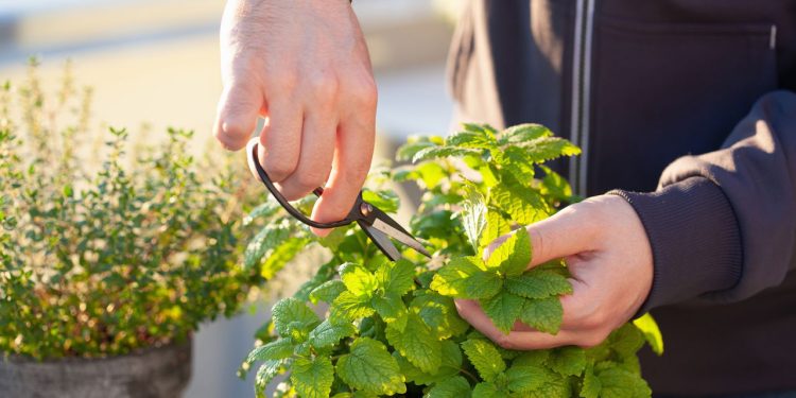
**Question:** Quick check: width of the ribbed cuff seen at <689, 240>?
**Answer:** 6.9 centimetres

